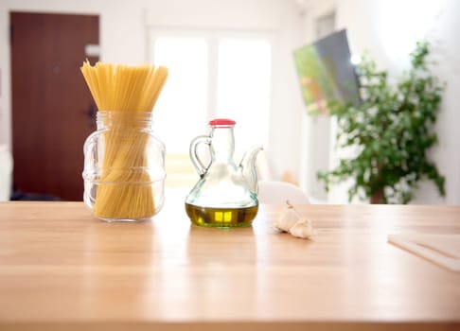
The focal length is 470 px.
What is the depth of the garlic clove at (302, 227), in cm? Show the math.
Edges: (288, 231), (313, 231)
Actual span ≈ 4.1 cm
Span in the image = 313 − 288 = 25 px
Depth = focal length × actual span ÷ span in the image = 470 × 4.1 ÷ 25 = 77.1 cm
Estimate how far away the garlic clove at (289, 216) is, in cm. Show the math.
Edges: (292, 204), (278, 230)
Actual span ≈ 5.0 cm
Span in the image = √((292 − 278)² + (230 − 204)²) = 30 px
Depth = focal length × actual span ÷ span in the image = 470 × 5.0 ÷ 30 = 78.3 cm
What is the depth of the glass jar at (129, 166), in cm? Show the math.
Edges: (124, 112), (124, 221)
Actual span ≈ 19.6 cm
Span in the image = 221 − 112 = 109 px
Depth = focal length × actual span ÷ span in the image = 470 × 19.6 ÷ 109 = 84.5 cm
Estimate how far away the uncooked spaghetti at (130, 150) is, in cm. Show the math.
Edges: (123, 65), (120, 221)
Actual span ≈ 27.8 cm
Span in the image = √((123 − 120)² + (221 − 65)²) = 156 px
Depth = focal length × actual span ÷ span in the image = 470 × 27.8 ÷ 156 = 83.8 cm
